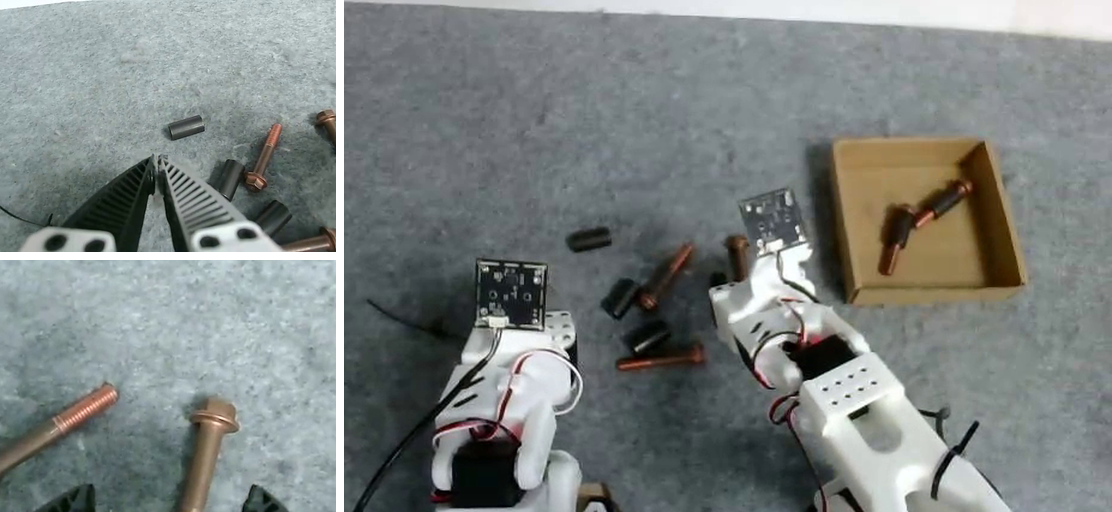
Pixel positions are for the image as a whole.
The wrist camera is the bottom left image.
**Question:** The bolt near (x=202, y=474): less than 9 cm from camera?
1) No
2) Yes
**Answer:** 1

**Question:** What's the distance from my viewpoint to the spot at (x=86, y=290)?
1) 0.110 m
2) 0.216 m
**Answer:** 2

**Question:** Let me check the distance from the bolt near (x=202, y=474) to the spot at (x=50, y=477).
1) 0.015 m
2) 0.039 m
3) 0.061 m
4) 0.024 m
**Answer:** 3

